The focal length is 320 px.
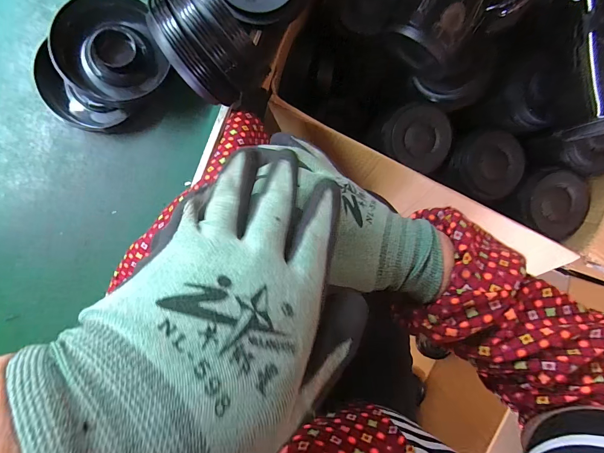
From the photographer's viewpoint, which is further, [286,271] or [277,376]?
[286,271]

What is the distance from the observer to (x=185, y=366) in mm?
111

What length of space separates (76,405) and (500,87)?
0.629m

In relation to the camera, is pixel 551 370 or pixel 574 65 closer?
pixel 551 370

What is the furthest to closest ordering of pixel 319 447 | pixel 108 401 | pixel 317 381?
pixel 319 447 > pixel 317 381 > pixel 108 401

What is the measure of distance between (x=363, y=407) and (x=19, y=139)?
502mm

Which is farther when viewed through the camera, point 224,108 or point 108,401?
point 224,108

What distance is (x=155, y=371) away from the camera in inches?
4.28

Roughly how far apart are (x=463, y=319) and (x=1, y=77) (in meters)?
0.575

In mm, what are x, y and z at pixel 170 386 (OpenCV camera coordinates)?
(-41, 51, 107)

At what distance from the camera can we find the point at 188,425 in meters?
0.104

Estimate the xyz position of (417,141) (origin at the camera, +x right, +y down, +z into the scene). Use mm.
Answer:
(204, -150, 550)

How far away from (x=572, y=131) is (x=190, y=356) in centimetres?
57.6

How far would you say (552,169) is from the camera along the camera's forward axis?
526mm

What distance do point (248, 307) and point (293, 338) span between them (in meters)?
0.021

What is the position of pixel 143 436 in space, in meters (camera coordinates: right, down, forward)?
(-0.046, 0.061, 0.099)

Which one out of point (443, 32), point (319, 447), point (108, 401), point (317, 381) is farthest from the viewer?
point (443, 32)

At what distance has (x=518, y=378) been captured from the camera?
0.249 metres

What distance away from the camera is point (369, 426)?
23.9cm

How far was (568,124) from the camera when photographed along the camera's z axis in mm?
448

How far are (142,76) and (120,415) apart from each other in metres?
0.397

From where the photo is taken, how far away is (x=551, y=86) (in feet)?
1.514

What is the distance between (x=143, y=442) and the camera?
9.9cm
